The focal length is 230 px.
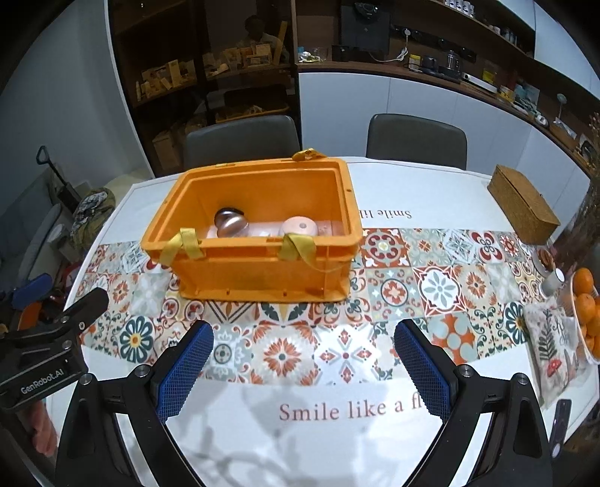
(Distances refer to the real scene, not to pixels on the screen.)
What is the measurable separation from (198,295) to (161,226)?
0.133 metres

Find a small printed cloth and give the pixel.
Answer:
[553, 341]

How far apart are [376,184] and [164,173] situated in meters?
1.196

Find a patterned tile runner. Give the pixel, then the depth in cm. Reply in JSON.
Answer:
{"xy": [431, 285], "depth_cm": 37.4}

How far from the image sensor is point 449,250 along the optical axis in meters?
0.420

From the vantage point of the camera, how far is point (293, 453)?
8.92 inches

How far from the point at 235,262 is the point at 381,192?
1.362 feet

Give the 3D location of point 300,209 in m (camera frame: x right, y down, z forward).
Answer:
(-0.006, -0.094, 0.436)

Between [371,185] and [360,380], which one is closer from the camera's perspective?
[360,380]

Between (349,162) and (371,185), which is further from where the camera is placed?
(349,162)

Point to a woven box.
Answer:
(523,204)

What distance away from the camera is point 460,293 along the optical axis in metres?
0.355

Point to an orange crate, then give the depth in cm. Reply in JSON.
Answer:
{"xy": [263, 277], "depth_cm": 32.8}

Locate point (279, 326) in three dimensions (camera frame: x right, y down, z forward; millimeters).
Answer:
(-37, 105, 345)

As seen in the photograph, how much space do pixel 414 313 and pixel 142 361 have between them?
18.60 inches

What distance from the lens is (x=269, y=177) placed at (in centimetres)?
38.0

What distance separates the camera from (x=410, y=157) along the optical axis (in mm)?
635

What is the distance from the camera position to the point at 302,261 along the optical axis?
0.288 meters

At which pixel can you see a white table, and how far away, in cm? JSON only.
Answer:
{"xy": [431, 187], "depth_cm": 55.4}

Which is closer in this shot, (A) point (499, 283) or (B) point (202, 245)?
(B) point (202, 245)

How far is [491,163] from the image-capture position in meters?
1.038

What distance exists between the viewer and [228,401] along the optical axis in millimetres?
273
